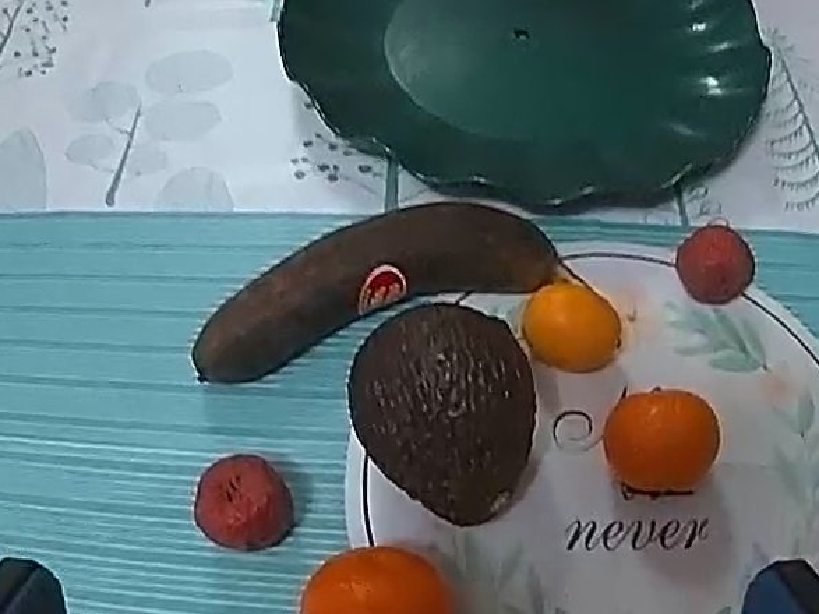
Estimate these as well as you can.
[request] Check which of the avocado at (441,390) and the dark green scalloped plate at (526,50) is farther from the camera.
[reply] dark green scalloped plate
[request] How wide does the hand have to open to take the avocado at (441,390) in m? Round it.
[reply] 0.06
[request] how far is it the avocado at (441,390) to the dark green scalloped plate at (526,50)
[m] Round it.
[reply] 0.23
